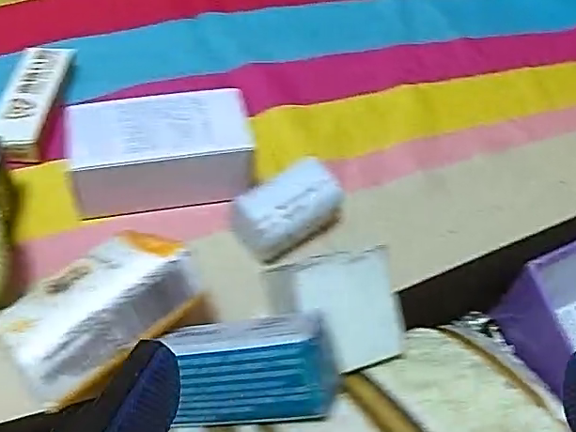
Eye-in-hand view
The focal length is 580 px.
For grasp planning: is the width of the white box at (158, 146) less than 8 cm? Yes
Toward the blue box at (252, 368) in the image: is the white box at (158, 146) moved up or down? Down
To get to the blue box at (252, 368), must the white box at (158, 146) move right or left in the picture? Right
